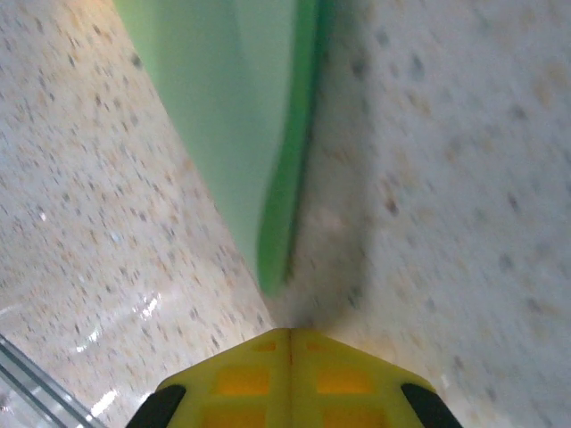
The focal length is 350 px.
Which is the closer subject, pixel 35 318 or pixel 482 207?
pixel 482 207

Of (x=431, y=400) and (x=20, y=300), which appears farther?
(x=20, y=300)

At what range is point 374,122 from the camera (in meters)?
0.07

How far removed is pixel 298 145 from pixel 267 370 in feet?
0.15

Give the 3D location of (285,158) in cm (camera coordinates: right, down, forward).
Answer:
(0.0, -1.3, 7.5)

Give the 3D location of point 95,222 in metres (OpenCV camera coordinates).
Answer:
(-0.071, 0.002, 0.129)

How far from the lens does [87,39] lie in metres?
0.10

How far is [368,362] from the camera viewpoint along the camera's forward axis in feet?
0.23

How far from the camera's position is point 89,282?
147 mm

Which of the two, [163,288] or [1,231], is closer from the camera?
[163,288]

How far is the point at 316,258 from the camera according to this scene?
0.272 ft

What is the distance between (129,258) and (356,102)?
9.8 centimetres

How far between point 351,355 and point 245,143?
5.2cm

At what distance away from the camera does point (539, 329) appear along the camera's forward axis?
62 millimetres

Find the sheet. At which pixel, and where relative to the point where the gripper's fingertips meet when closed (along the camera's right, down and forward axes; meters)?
(232, 116), offset (-0.014, -0.057, -0.015)

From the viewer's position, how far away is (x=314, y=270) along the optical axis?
0.08 m

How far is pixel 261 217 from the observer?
3.26 inches

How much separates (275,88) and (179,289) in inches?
2.95
